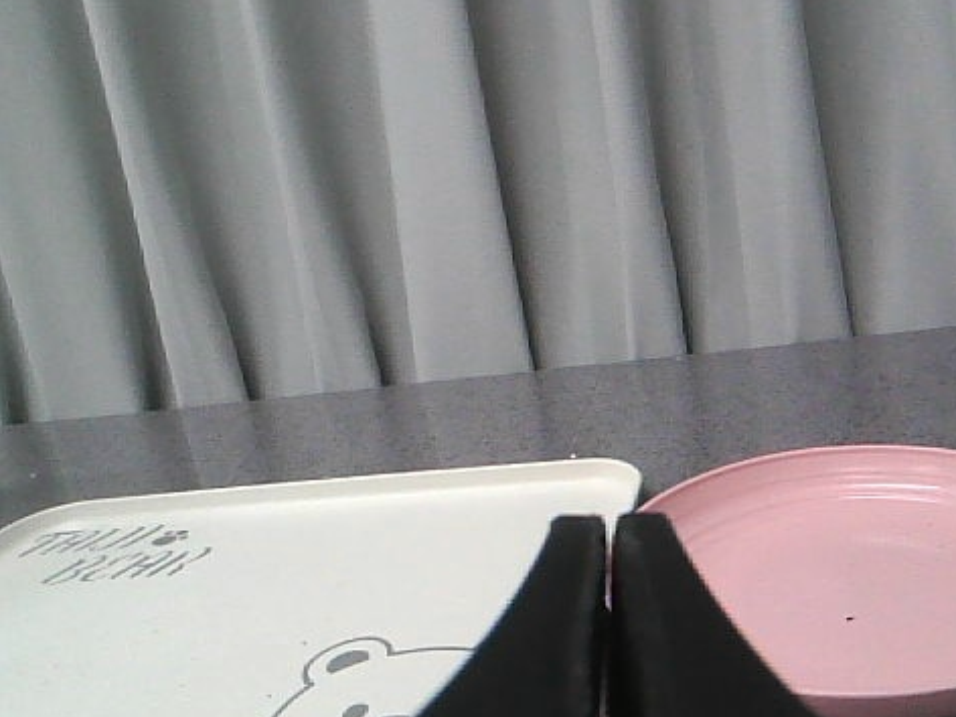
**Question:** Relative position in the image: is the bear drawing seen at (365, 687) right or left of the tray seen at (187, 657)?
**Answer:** Right

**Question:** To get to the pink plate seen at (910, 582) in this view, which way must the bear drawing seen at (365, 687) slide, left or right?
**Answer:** Right

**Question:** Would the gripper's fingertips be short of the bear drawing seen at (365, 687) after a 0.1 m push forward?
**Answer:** Yes

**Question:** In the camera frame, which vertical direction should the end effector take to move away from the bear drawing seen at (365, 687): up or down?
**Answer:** Up

